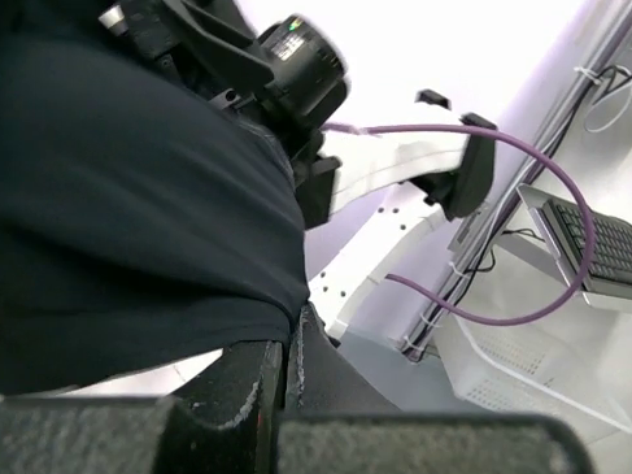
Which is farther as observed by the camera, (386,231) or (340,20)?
(340,20)

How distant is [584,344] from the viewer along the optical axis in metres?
1.074

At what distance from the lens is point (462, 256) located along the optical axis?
86.1 cm

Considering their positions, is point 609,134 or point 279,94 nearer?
point 279,94

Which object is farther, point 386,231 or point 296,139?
point 386,231

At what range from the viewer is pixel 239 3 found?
72.2cm

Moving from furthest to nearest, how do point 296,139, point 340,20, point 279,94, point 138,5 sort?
point 340,20 > point 296,139 > point 279,94 > point 138,5

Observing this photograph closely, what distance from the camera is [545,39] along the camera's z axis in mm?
756

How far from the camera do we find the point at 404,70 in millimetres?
770

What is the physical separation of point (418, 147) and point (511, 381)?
51.5cm

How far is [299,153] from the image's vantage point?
37.4 centimetres

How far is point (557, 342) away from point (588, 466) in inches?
45.96

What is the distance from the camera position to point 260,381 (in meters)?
0.086

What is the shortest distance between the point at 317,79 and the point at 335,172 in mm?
83

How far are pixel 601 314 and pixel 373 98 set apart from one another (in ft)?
2.236

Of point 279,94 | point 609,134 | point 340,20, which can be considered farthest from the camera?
point 609,134

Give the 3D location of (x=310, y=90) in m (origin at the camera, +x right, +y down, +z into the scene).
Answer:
(-0.004, -0.099, 0.345)

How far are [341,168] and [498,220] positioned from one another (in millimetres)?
491

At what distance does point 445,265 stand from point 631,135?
0.370 m

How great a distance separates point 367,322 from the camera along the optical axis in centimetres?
94.0

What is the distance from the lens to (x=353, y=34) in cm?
74.7

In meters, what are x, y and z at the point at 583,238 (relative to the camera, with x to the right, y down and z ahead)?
(0.362, 0.002, 0.685)

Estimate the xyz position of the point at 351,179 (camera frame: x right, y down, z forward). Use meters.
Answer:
(0.029, -0.048, 0.429)
